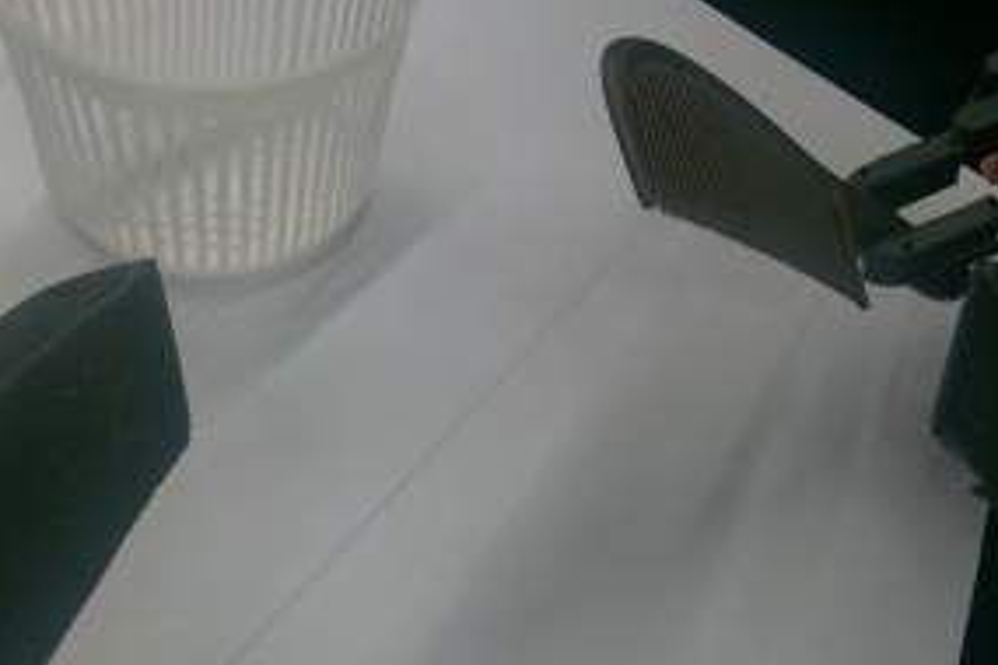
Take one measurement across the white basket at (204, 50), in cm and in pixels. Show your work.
True size ≈ 11.1 cm
Edge pixels: (26, 106), (386, 106)
Size in the image = 386 - 26 = 360 px
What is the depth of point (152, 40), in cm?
27.9
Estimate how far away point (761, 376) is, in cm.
34.0
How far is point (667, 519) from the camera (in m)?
0.281
